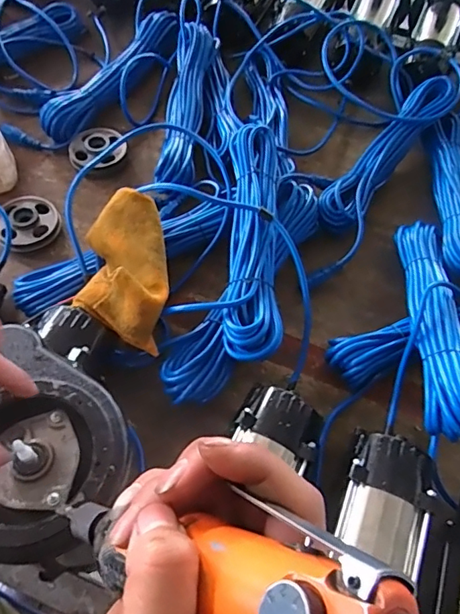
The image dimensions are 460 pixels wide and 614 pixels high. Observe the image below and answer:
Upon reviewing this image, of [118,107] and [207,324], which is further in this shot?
[118,107]

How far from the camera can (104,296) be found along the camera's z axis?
0.590 metres

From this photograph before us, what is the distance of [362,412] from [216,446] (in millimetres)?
466

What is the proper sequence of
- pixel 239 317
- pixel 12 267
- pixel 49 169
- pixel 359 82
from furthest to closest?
1. pixel 359 82
2. pixel 49 169
3. pixel 12 267
4. pixel 239 317

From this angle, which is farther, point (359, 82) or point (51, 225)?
point (359, 82)

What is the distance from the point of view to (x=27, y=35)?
93.7 centimetres

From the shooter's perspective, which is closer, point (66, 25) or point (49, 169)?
point (49, 169)

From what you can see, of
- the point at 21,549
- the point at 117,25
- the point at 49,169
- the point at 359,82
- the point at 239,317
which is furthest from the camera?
the point at 117,25

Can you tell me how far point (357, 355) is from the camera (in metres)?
0.608

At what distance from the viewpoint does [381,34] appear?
0.944 metres

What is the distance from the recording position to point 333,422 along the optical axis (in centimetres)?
60.2

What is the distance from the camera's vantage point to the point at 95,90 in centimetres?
86.0

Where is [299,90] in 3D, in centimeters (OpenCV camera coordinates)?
(13.0, -40.3, 93.6)

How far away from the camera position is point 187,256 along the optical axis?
0.712 metres

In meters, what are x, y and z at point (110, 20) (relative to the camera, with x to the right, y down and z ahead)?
(-0.251, -0.600, 1.049)

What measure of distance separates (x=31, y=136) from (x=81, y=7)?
0.393 meters

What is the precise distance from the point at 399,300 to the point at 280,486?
59.0 centimetres

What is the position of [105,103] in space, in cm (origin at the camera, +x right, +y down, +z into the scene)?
(-21.4, -35.1, 86.4)

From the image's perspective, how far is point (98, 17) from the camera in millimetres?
1033

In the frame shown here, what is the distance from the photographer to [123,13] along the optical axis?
104.1cm

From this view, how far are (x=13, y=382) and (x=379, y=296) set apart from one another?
21.58 inches

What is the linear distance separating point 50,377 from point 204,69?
72.4 centimetres

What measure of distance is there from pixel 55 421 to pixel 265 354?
267mm
